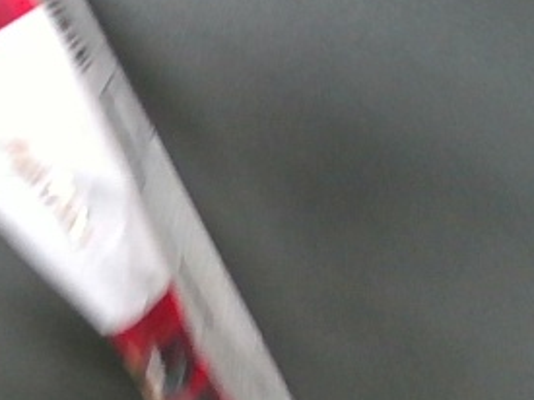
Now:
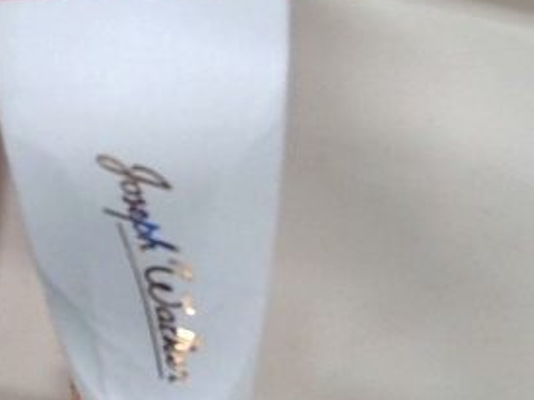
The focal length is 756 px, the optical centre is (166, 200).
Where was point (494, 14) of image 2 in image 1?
out of view
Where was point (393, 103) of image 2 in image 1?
out of view
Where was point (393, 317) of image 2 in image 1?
out of view
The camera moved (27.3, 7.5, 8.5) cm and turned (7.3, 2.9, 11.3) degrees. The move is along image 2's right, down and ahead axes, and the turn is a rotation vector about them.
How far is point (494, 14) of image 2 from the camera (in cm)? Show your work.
Same point in image 1: out of view, so can't triangulate
Depth ≈ 19.1 cm
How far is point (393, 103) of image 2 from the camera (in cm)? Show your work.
Same point in image 1: out of view, so can't triangulate
Depth ≈ 19.4 cm
